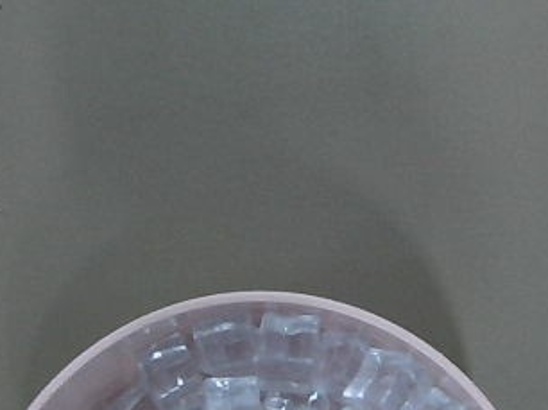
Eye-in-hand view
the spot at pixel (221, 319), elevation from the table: 0.081 m.
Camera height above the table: 0.380 m.
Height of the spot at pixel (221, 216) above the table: 0.000 m.
